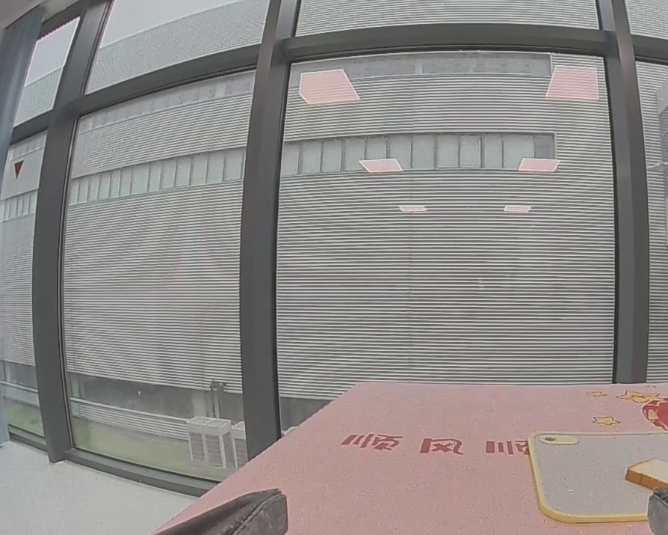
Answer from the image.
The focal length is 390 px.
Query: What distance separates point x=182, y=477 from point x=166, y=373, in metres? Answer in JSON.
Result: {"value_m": 0.52}
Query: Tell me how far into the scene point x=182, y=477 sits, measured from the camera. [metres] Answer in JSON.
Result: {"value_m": 1.82}
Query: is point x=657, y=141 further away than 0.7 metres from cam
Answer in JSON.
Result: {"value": true}
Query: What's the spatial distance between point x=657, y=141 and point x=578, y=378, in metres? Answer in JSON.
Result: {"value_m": 1.05}
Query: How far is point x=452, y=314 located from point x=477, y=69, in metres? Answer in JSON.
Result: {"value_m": 1.05}
